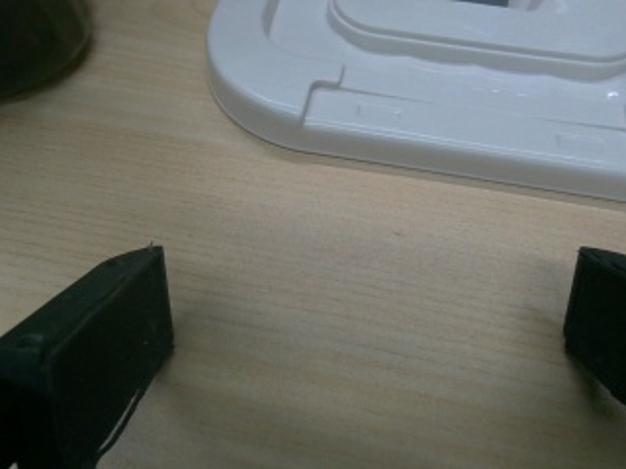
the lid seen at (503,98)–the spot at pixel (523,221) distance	3.7 cm.
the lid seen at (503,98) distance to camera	11.8 cm.
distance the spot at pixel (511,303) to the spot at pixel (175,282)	8.1 cm.
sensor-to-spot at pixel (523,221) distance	10.9 cm.
